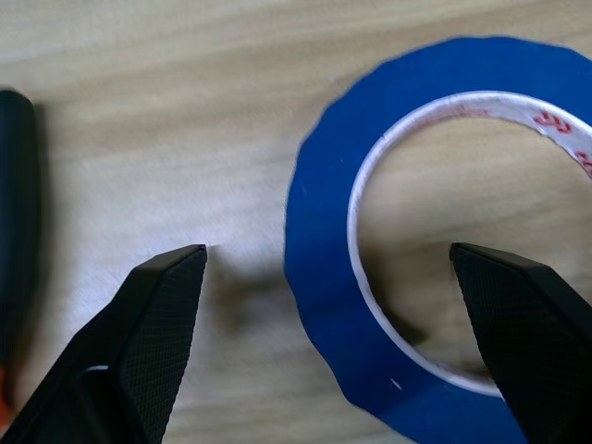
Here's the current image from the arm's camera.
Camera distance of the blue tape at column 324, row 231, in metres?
0.101 metres.
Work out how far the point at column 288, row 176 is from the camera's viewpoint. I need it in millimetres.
115 millimetres.
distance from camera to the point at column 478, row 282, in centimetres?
8.7 centimetres.
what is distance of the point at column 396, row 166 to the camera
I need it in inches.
4.5 inches.
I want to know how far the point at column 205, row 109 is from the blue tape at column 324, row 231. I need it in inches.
2.3 inches.
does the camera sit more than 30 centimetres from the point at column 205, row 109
No.
